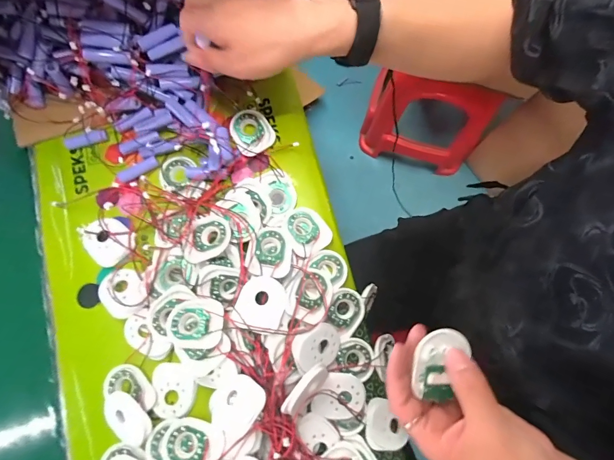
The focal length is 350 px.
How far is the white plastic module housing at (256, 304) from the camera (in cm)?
36.7
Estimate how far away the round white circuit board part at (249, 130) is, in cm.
43.7
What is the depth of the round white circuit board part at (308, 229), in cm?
40.6
